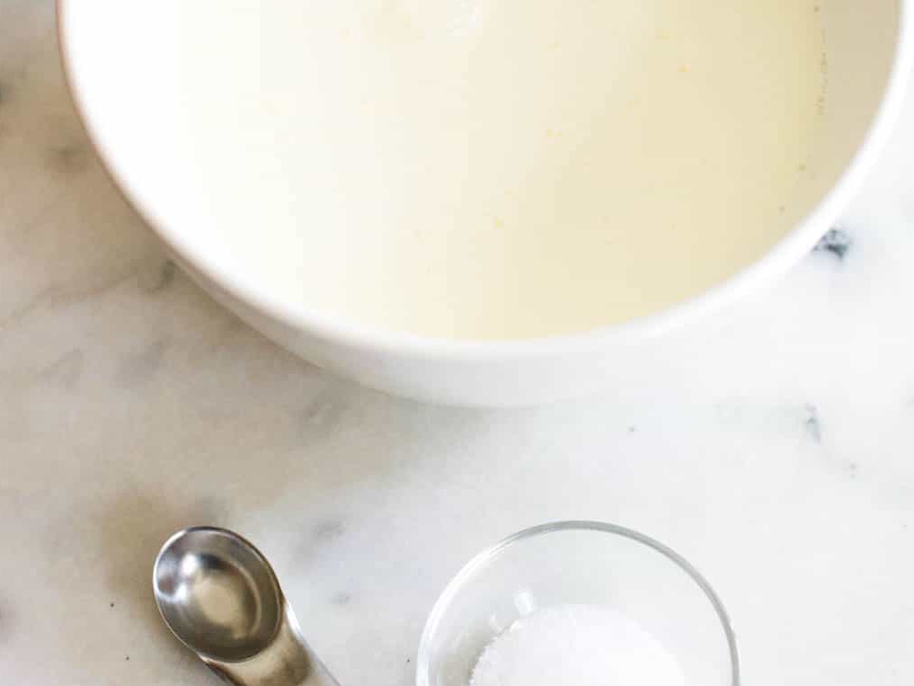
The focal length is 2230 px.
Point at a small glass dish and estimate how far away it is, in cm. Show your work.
Position in the image: (560, 584)
Edge pixels: (418, 662), (738, 655)
Size in pixels = √((738 − 418)² + (662 − 655)²) = 320 px
True size ≈ 5.9 cm
Depth = focal length × true size / size in pixels = 2230 × 5.9 / 320 = 41.1 cm
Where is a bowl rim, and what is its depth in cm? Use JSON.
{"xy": [555, 342], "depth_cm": 37.2}
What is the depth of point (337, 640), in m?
0.41
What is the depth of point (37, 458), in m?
0.43
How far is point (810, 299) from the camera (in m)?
0.44
